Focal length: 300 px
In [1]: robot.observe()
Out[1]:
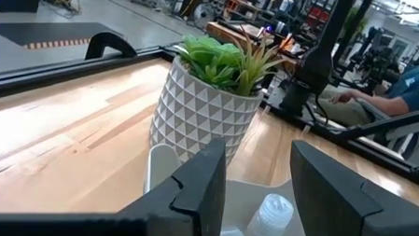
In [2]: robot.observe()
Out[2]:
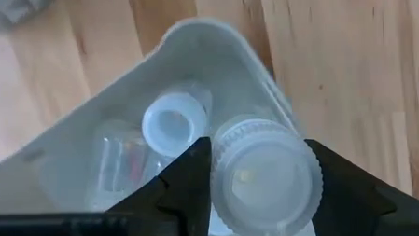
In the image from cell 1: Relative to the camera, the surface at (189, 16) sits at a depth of 454cm.
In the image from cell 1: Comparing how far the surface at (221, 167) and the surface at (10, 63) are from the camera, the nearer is the surface at (221, 167).
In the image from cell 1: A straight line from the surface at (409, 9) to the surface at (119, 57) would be 429cm long.
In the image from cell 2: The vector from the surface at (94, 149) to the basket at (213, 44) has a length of 12cm.
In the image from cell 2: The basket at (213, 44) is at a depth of 21cm.
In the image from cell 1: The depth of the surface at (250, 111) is 38cm.
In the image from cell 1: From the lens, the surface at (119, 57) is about 65cm away.
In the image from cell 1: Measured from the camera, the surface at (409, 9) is 364cm away.
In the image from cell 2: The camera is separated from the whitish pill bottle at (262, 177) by 9cm.
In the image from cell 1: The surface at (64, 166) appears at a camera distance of 34cm.
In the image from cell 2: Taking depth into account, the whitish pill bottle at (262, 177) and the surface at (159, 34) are 16cm apart.
